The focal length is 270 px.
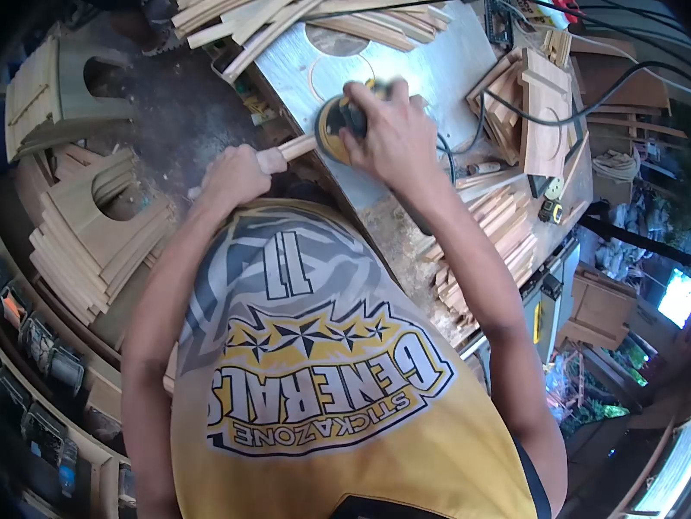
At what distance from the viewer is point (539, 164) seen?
40.0cm

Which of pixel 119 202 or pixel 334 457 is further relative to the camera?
pixel 119 202

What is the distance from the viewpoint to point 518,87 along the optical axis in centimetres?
34.9

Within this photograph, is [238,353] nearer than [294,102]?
Yes

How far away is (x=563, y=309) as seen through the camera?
38.65 inches

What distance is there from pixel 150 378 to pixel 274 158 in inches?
13.16

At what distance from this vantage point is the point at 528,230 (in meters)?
0.553

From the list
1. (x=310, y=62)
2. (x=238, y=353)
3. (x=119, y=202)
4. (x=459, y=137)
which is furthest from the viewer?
(x=119, y=202)

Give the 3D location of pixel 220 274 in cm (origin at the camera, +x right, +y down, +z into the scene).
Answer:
(-18.6, 2.0, 36.5)

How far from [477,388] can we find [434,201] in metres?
0.194

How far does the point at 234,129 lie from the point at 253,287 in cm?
101.1

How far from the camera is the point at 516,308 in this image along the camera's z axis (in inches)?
11.26

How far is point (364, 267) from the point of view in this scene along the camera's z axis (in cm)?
34.4

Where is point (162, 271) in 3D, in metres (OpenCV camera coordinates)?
(-0.213, 0.011, 0.257)

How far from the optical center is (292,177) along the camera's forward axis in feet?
3.477

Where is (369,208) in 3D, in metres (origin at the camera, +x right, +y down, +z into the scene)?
(0.044, -0.092, 0.479)

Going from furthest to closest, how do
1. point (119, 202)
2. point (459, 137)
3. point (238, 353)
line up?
point (119, 202)
point (459, 137)
point (238, 353)

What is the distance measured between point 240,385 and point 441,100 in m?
0.547

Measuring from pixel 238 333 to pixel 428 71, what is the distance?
0.520m

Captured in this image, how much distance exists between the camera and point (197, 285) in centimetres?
35.8

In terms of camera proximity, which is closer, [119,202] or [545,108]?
[545,108]

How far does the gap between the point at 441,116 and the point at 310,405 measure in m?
0.511

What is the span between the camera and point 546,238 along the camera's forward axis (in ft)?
2.354
